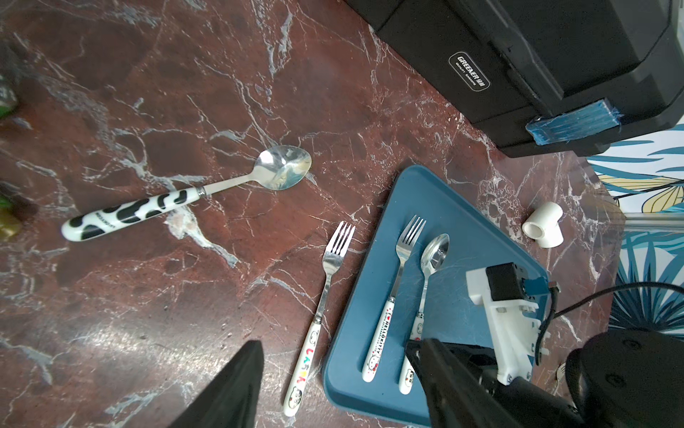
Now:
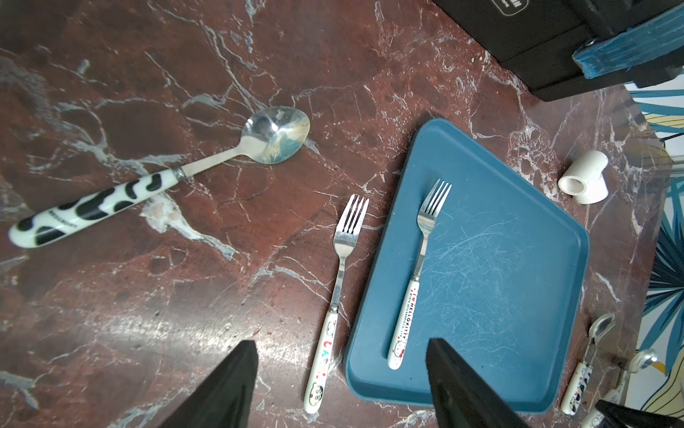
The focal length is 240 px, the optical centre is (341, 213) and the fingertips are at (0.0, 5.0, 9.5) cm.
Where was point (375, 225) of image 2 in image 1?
[359, 249]
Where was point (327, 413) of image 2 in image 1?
[303, 419]
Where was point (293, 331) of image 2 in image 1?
[280, 337]
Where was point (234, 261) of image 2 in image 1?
[236, 269]
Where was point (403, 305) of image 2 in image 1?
[379, 322]
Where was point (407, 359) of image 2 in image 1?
[380, 373]
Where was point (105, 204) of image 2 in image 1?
[139, 211]
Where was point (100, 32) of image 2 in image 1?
[155, 78]
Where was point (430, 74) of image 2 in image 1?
[413, 128]
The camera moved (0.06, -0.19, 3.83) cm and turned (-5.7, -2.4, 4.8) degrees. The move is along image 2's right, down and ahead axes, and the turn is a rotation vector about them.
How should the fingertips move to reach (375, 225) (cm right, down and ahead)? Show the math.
In image 1: (359, 249)
Lens distortion: small
With the camera's turn undone = (359, 249) rotated by (5.7, 2.4, -4.8) degrees = (371, 223)
Parallax in x = 371 - 375 = -4 px, too small to triangulate
Estimated depth ~ 23.4 cm
Right of the camera = (x - centre x) * depth / focal length = (375 - 341) * 23.4 / 240 = 3.3 cm
Down from the camera = (y - centre y) * depth / focal length = (225 - 213) * 23.4 / 240 = 1.2 cm
Offset = (right, down, depth) - fingertips = (3.3, 1.2, 23.4) - (0.0, 5.0, 9.5) = (3.3, -3.8, 13.9) cm
If I closed now, would that point be between the fingertips? no
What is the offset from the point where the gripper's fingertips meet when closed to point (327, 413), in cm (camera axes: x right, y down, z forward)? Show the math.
In image 1: (303, 419)
Lens distortion: small
With the camera's turn undone = (303, 419) rotated by (5.7, 2.4, -4.8) degrees = (331, 382)
Parallax in y = 382 - 413 = -31 px
Pixels from centre = 382 - 213 = 169 px
Depth = (focal length * move down - pixels from centre * move ahead) / parallax = (240 * (-0.19) - 169 * 3.83) / (-31) = (-45.6 - 647.27) / (-31) = -692.87 / (-31) = 22.4 cm
Right of the camera ~ -1.3 cm
Down from the camera ~ 17.5 cm
Offset = (right, down, depth) - fingertips = (-1.3, 17.5, 22.4) - (0.0, 5.0, 9.5) = (-1.3, 12.5, 12.9) cm
If I closed now, would that point be between the fingertips? no
